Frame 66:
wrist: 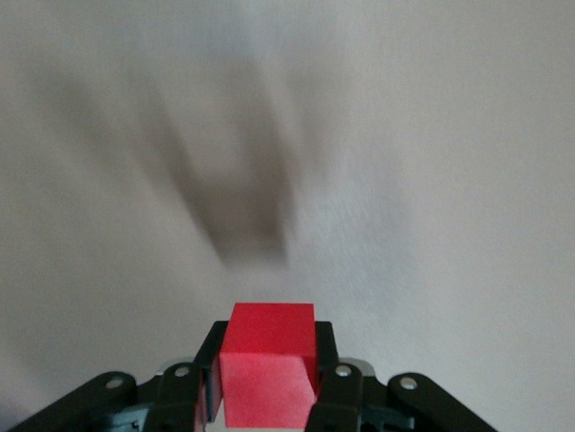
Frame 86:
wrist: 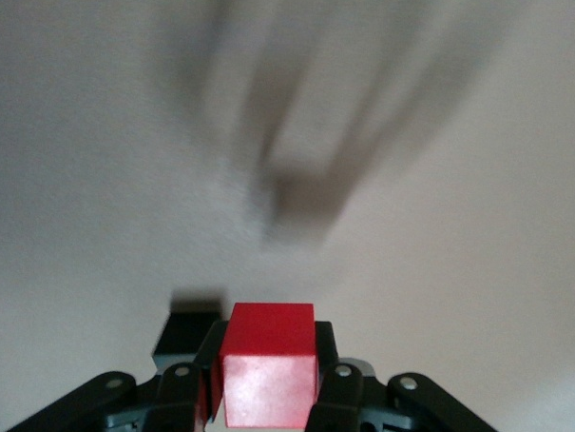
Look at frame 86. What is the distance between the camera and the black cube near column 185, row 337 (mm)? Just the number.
212
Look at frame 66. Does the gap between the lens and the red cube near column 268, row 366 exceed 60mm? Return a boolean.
True
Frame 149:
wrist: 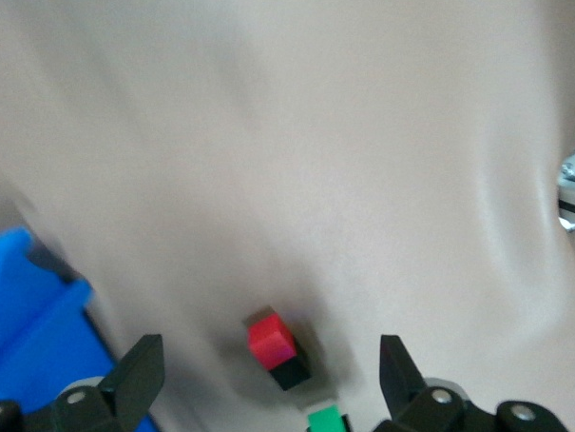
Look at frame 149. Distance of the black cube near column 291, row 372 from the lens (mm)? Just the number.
354
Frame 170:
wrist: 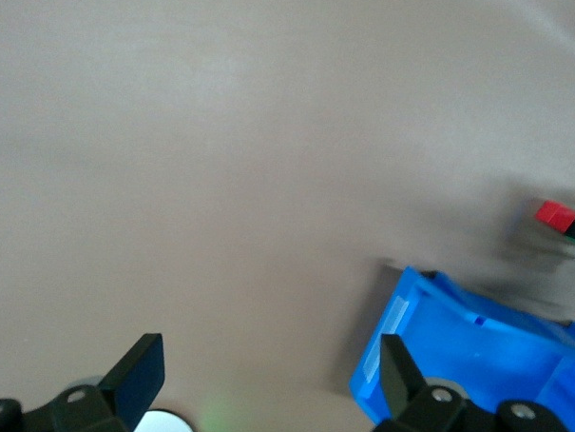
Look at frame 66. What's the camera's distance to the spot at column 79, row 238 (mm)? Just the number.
182
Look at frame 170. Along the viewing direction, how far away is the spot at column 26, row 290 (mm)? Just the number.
644
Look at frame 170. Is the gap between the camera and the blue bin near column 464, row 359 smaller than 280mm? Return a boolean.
False
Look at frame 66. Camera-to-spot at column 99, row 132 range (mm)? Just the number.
162
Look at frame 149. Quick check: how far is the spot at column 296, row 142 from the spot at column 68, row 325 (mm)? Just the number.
240
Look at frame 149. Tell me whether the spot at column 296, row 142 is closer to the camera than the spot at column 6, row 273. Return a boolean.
False
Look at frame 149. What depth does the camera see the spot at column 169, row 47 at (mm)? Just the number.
297
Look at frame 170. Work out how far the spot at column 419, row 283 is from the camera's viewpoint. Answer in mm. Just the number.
540
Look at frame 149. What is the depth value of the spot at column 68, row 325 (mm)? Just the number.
296
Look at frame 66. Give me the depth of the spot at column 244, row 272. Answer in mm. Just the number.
192
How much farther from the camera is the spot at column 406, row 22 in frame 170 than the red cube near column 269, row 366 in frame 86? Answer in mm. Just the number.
403
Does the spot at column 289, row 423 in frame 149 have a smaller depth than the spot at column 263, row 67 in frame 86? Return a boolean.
False
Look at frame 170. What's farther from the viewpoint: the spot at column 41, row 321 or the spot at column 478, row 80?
spot at column 41, row 321
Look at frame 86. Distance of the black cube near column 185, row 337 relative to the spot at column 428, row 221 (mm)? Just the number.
149
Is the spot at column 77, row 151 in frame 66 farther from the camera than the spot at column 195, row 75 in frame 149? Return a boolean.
False
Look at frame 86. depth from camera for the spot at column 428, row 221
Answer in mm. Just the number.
190
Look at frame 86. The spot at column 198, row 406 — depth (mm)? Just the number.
102
